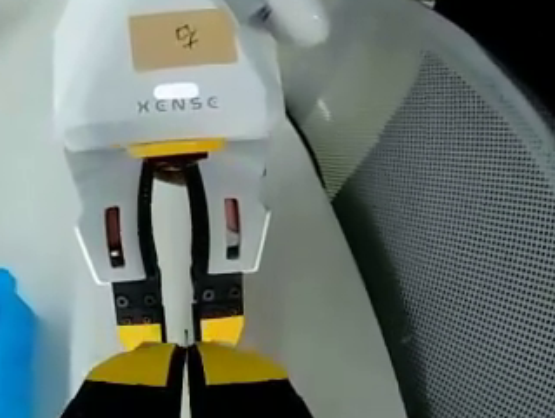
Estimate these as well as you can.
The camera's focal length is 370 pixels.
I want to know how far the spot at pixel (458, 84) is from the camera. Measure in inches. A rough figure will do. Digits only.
10

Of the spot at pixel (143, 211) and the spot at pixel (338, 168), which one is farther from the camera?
spot at pixel (338, 168)

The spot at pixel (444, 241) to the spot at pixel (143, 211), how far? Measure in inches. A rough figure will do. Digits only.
8

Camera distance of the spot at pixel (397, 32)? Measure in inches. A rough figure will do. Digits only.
12

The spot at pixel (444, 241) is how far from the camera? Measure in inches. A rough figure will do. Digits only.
10

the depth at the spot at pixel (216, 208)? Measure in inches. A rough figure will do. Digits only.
6

